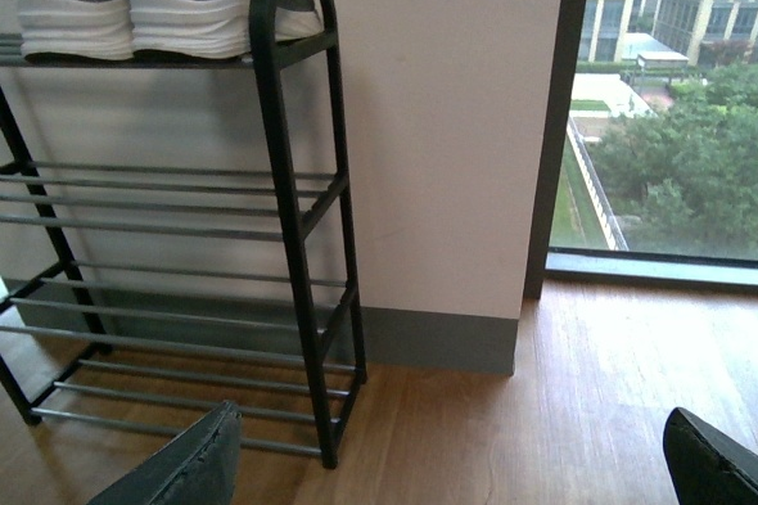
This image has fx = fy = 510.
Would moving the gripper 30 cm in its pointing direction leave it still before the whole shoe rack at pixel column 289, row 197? yes
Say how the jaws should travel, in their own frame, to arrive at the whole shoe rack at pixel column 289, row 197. left by 13.0 cm, down by 9.1 cm and forward by 41.7 cm
